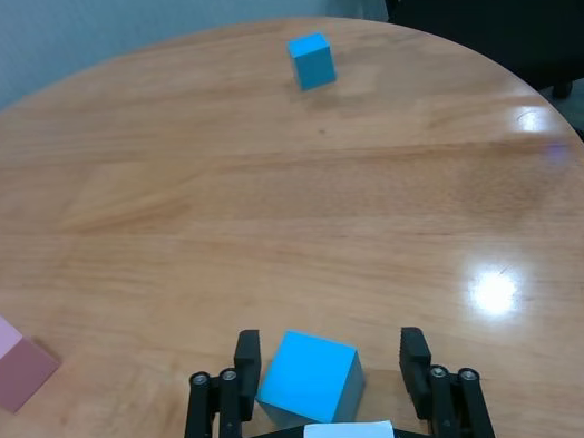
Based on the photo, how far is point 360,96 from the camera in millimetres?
334

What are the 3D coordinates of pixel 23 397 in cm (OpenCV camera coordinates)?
(-13.3, 8.9, 21.7)

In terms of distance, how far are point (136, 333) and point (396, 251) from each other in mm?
143

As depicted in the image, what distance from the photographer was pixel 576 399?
15.9 centimetres

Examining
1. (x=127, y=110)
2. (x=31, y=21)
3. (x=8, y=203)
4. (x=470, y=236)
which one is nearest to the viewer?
(x=470, y=236)

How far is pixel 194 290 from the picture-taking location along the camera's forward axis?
0.24 meters

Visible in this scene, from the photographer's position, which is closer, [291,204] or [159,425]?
[159,425]

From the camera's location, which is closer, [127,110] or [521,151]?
[521,151]

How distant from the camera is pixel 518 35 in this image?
0.95 meters

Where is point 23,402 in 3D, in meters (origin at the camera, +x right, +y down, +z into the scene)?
(-0.134, 0.092, 0.218)

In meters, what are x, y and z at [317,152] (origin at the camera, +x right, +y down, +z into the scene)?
(0.017, -0.046, 0.300)

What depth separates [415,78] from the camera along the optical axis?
0.33 meters

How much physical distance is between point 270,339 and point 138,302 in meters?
0.09

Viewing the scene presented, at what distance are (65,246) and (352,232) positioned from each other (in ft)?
0.64

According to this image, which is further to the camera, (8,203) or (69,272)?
(8,203)

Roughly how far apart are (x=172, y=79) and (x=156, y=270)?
0.24 metres

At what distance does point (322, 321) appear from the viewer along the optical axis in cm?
20.9

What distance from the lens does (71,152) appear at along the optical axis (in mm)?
384

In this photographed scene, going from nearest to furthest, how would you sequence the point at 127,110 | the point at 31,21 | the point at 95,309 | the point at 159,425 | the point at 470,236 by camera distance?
the point at 159,425 < the point at 470,236 < the point at 95,309 < the point at 127,110 < the point at 31,21

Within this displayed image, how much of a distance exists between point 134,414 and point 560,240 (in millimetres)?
217

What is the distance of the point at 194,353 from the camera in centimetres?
21.4

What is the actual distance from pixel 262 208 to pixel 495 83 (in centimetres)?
18.7

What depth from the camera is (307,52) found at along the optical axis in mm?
338
